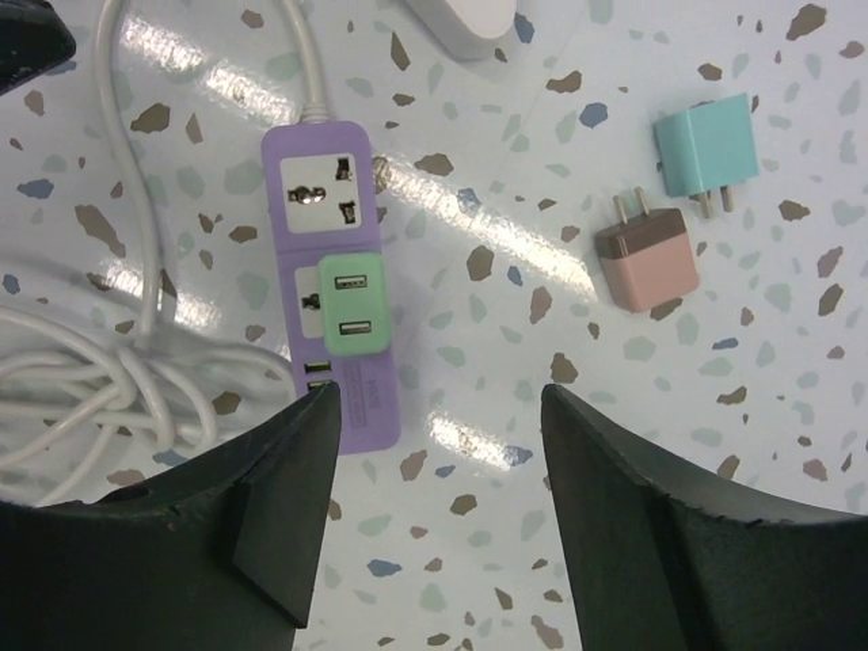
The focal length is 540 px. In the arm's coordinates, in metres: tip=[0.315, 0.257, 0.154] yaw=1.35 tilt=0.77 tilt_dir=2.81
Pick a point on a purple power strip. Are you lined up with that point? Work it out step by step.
Purple power strip: at (366, 379)
Spot straight below the gripper: (413, 335)
Offset right in the image ≈ -0.024 m
Offset up in the image ≈ -0.018 m
Image right, in the arm's axes = (cos(yaw), sin(yaw)) = (cos(1.35), sin(1.35)) = (0.219, 0.976)
Image up, in the arm's axes = (-sin(yaw), cos(yaw)) = (-0.976, 0.219)
Move = offset right × image right + offset up × image up = -0.024 × (0.219, 0.976) + (-0.018) × (-0.976, 0.219) = (0.012, -0.027) m
Target = tip + move = (0.315, 0.257) + (0.012, -0.027) = (0.327, 0.230) m
Length of the move = √(0.012² + (-0.027)²) = 0.030 m
Lined up (within 0.02 m)? 0.030 ≥ 0.02, so no
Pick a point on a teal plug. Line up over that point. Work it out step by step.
Teal plug: at (707, 145)
Spot straight below the gripper: (413, 335)
Offset right in the image ≈ 0.145 m
Offset up in the image ≈ 0.097 m
Image right, in the arm's axes = (cos(yaw), sin(yaw)) = (cos(1.35), sin(1.35)) = (0.219, 0.976)
Image up, in the arm's axes = (-sin(yaw), cos(yaw)) = (-0.976, 0.219)
Move = offset right × image right + offset up × image up = 0.145 × (0.219, 0.976) + 0.097 × (-0.976, 0.219) = (-0.063, 0.163) m
Target = tip + move = (0.315, 0.257) + (-0.063, 0.163) = (0.252, 0.420) m
Length of the move = √((-0.063)² + 0.163²) = 0.175 m
Already lined up (within 0.02 m)? 0.175 ≥ 0.02, so no
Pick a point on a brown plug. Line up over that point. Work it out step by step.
Brown plug: at (646, 254)
Spot straight below the gripper: (413, 335)
Offset right in the image ≈ 0.117 m
Offset up in the image ≈ 0.044 m
Image right, in the arm's axes = (cos(yaw), sin(yaw)) = (cos(1.35), sin(1.35)) = (0.219, 0.976)
Image up, in the arm's axes = (-sin(yaw), cos(yaw)) = (-0.976, 0.219)
Move = offset right × image right + offset up × image up = 0.117 × (0.219, 0.976) + 0.044 × (-0.976, 0.219) = (-0.017, 0.124) m
Target = tip + move = (0.315, 0.257) + (-0.017, 0.124) = (0.298, 0.381) m
Length of the move = √((-0.017)² + 0.124²) = 0.125 m
Already lined up (within 0.02 m)? 0.125 ≥ 0.02, so no
